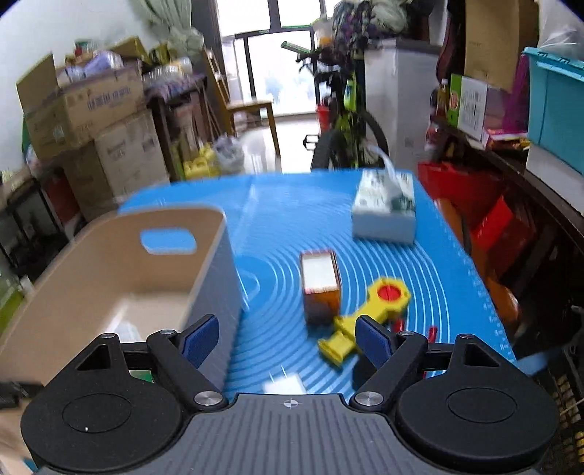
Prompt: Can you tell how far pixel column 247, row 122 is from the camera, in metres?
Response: 2.449m.

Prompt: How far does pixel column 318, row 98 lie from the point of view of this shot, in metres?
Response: 2.710m.

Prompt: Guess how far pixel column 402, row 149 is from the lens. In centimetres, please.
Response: 132.2cm.

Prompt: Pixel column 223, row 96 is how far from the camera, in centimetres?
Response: 172.2cm.

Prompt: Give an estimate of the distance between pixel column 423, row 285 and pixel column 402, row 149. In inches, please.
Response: 49.7in.

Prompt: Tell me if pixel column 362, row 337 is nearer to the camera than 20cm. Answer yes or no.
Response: Yes.

